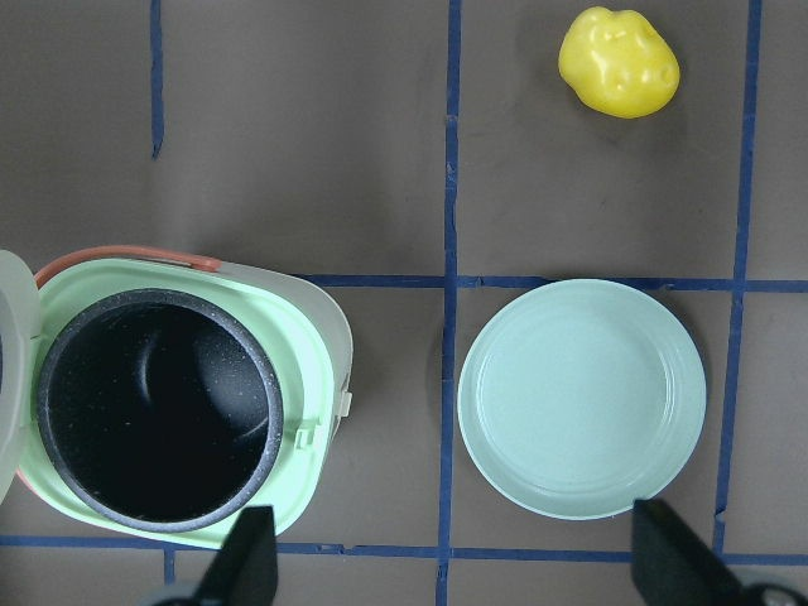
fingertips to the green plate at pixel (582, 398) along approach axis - 32.4 centimeters.
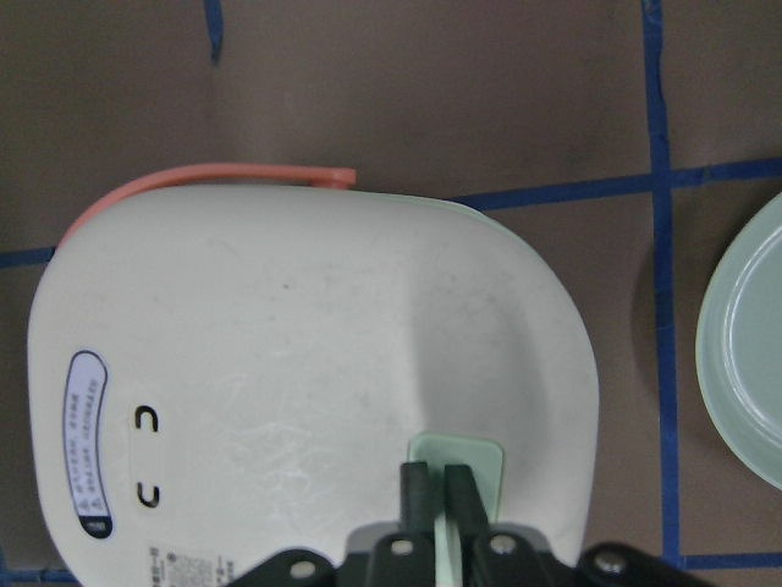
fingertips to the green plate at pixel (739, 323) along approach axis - 15.1 centimeters.
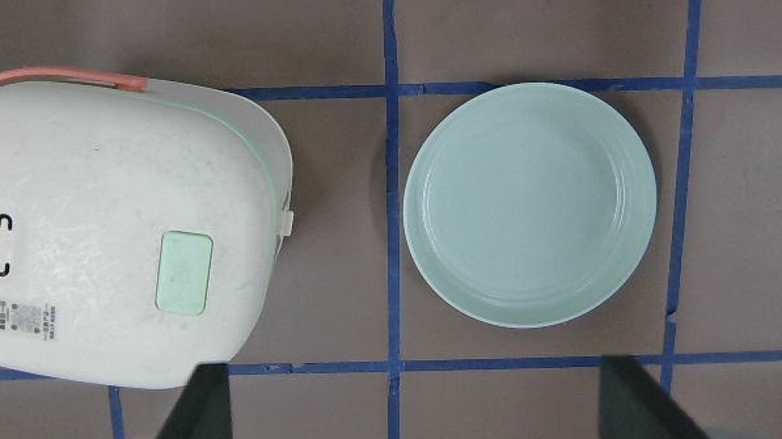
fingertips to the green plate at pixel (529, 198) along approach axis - 33.2 centimeters.
